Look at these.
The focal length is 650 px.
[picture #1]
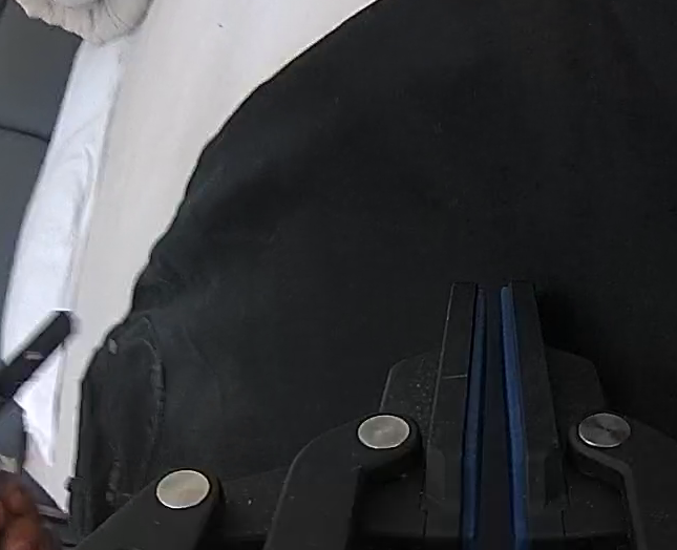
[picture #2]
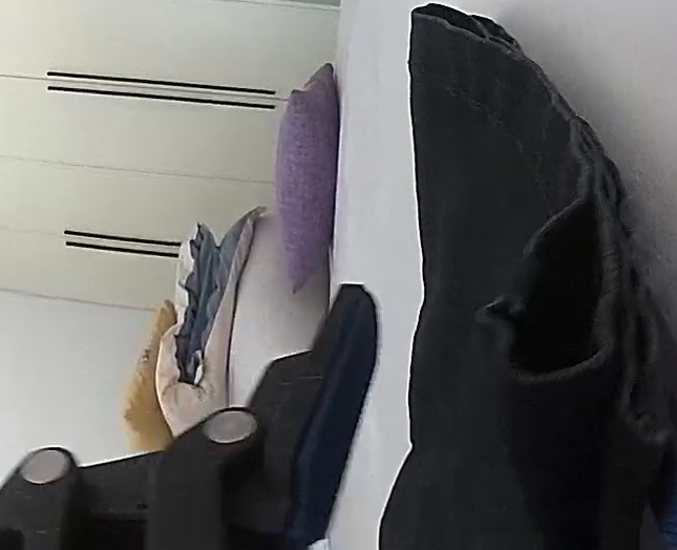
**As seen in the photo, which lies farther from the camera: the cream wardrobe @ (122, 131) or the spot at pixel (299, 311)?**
The cream wardrobe @ (122, 131), I'd say.

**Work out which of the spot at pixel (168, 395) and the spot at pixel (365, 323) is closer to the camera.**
It looks like the spot at pixel (365, 323) is nearer.

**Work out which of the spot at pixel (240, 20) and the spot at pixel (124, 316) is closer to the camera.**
The nearer one is the spot at pixel (240, 20).

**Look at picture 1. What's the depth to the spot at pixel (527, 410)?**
3.6 in.

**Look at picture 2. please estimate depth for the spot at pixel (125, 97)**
About 106.5 in from the camera.

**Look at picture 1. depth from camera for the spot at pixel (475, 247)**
The spot at pixel (475, 247) sits about 5.7 in away.

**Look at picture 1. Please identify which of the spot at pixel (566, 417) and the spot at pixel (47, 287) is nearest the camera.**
The spot at pixel (566, 417).

